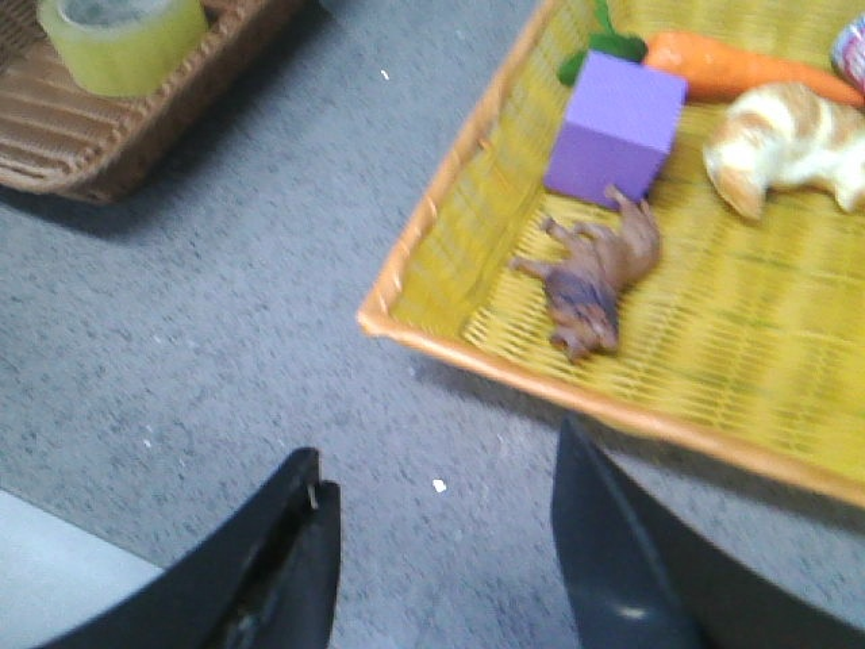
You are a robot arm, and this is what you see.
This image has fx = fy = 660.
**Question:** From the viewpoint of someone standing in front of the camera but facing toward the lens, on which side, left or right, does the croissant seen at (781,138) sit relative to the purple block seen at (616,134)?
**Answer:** left

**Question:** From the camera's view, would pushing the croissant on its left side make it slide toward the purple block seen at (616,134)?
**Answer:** no

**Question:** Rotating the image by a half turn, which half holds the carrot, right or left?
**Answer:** left

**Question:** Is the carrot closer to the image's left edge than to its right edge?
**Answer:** no

